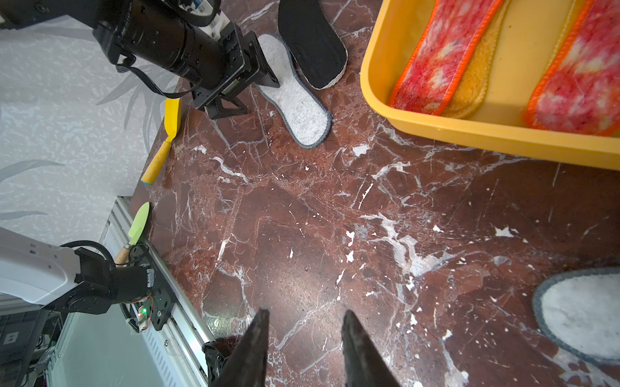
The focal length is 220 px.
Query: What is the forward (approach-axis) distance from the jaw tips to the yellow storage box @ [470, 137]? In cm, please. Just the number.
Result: 10.8
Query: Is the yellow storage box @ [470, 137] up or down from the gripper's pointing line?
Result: up
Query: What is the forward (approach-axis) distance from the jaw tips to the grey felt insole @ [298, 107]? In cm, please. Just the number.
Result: 28.7
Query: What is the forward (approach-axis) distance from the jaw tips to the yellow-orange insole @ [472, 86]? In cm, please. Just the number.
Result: 16.7
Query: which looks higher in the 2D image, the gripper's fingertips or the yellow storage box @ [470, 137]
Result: the yellow storage box @ [470, 137]
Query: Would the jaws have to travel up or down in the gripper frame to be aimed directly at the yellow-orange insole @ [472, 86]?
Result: up
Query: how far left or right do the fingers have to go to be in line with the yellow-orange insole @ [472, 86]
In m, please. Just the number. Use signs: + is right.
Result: +0.161
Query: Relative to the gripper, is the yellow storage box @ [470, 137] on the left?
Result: no
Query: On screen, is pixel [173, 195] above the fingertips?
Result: yes
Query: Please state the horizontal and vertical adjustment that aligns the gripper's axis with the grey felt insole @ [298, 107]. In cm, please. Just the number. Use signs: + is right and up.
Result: (-0.9, +5.0)
